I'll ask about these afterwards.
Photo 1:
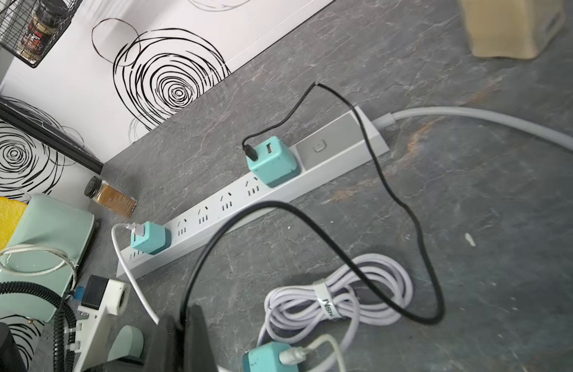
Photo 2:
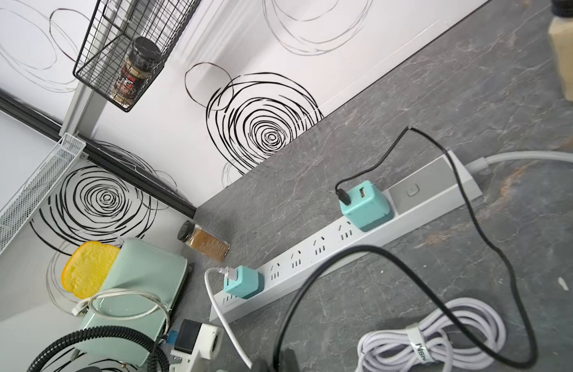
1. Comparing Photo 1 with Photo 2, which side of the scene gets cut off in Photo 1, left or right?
Left
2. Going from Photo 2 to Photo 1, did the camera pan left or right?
Right
